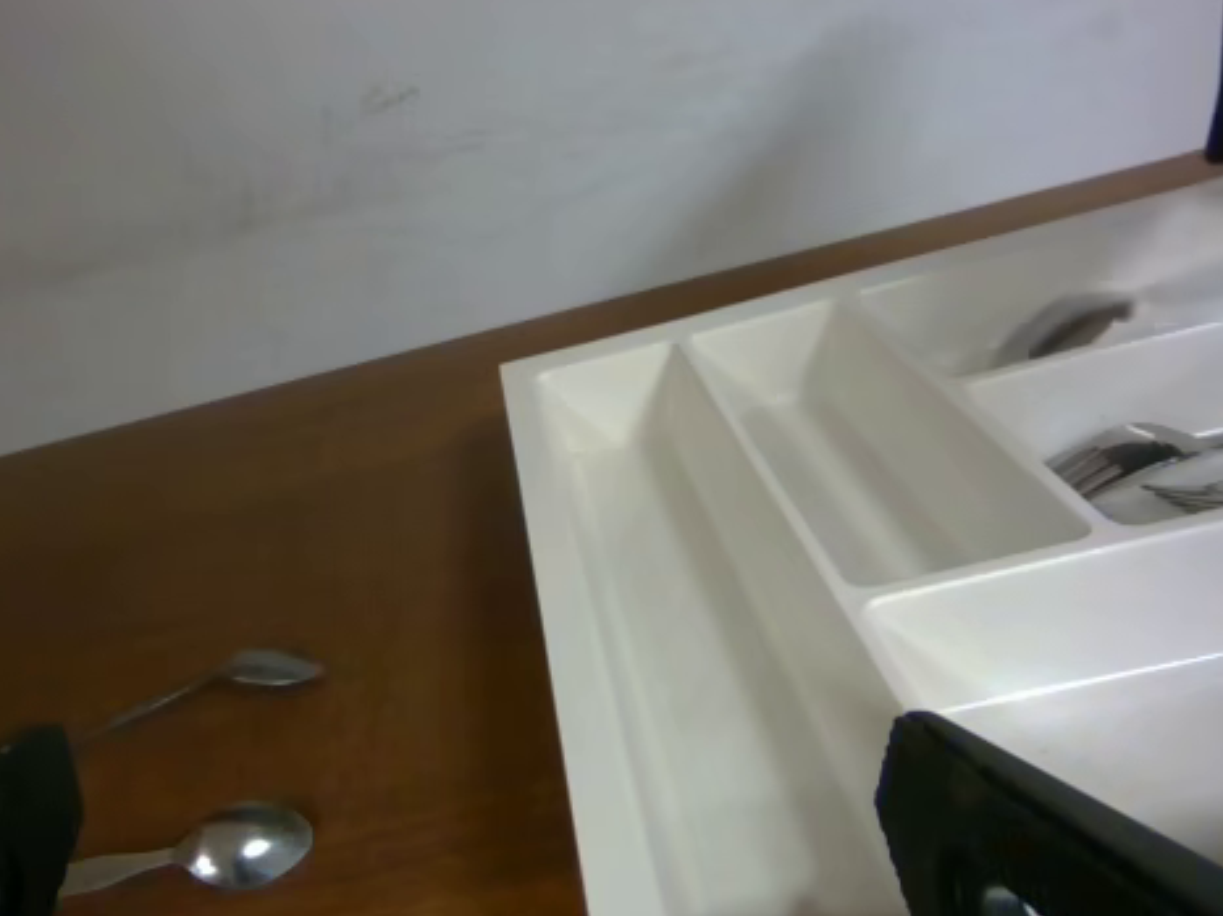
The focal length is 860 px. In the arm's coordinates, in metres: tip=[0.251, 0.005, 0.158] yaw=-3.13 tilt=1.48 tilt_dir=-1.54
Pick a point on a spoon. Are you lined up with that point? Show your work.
Spoon: pixel (240, 851)
Where the gripper would land, going straight down: below the picture
Gap right in the picture: about -0.122 m
Gap up in the picture: about 0.109 m
Picture right, in the arm's axes = (cos(yaw), sin(yaw)) = (cos(-3.13), sin(-3.13)) = (-1.000, -0.012)
Picture up, in the arm's axes = (-sin(yaw), cos(yaw)) = (0.012, -1.000)
Move = gap right * picture right + gap up * picture up = -0.122 * (-1.000, -0.012) + 0.109 * (0.012, -1.000) = (0.123, -0.108) m
New position = tip + move = (0.251, 0.005) + (0.123, -0.108) = (0.374, -0.103) m
Distance to move = sqrt(0.123^2 + (-0.108)^2) = 0.164 m
Lined up (within 0.02 m)? 0.164 >= 0.02, so no
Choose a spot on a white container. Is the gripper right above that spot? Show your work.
White container: pixel (825, 560)
Where the gripper would land, going straight down: below the picture
Gap right in the picture: about 0.085 m
Gap up in the picture: about 0.156 m
Picture right, in the arm's axes = (cos(yaw), sin(yaw)) = (cos(-3.13), sin(-3.13)) = (-1.000, -0.012)
Picture up, in the arm's axes = (-sin(yaw), cos(yaw)) = (0.012, -1.000)
Move = gap right * picture right + gap up * picture up = 0.085 * (-1.000, -0.012) + 0.156 * (0.012, -1.000) = (-0.083, -0.157) m
New position = tip + move = (0.251, 0.005) + (-0.083, -0.157) = (0.168, -0.152) m
Distance to move = sqrt((-0.083)^2 + (-0.157)^2) = 0.178 m
Lined up (within 0.02 m)? 0.178 >= 0.02, so no
